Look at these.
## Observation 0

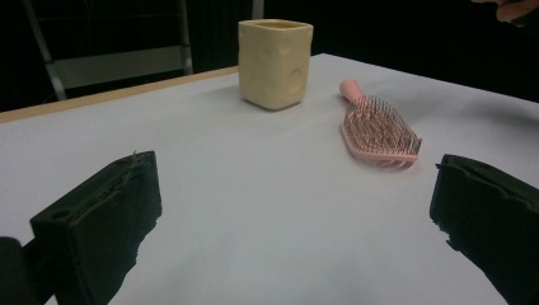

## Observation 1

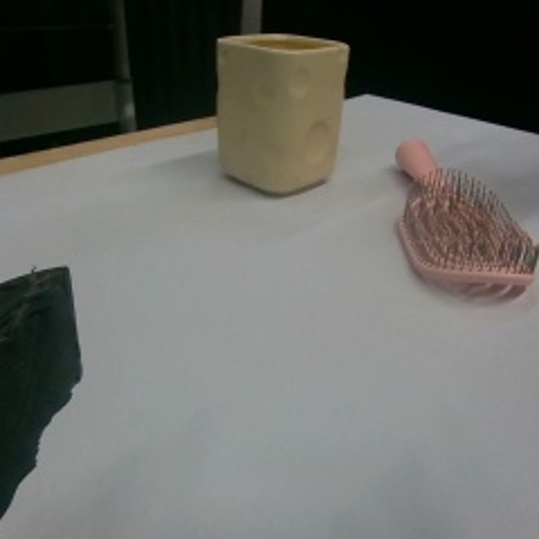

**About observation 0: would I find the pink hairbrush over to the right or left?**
right

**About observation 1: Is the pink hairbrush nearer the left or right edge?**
right

